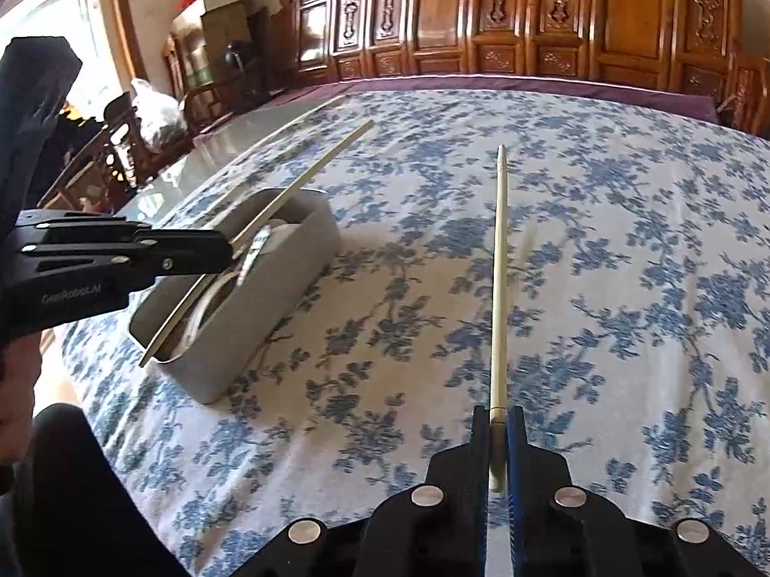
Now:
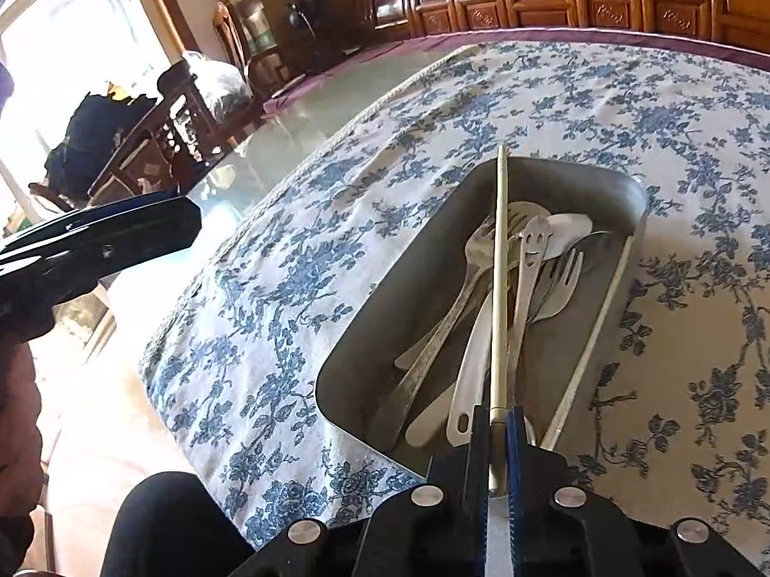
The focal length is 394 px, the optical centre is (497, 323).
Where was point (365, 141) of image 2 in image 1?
[230, 180]
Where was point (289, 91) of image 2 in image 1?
[216, 128]
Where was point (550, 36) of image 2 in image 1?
[437, 83]
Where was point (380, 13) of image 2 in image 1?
[305, 56]
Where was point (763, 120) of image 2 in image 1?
[535, 138]
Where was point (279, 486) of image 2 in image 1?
[116, 395]
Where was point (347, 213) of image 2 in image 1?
hidden
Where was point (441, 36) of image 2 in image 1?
[350, 82]
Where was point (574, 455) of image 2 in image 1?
[246, 370]
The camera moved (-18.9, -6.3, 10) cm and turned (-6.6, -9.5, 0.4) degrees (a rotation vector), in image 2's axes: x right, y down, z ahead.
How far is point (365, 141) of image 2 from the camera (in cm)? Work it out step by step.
In image 1: (230, 180)
Lens distortion: too large to triangulate
Depth by eye ≈ 45.9 cm
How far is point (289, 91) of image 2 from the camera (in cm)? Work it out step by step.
In image 1: (216, 128)
Lens distortion: too large to triangulate
Depth by eye ≈ 123.6 cm
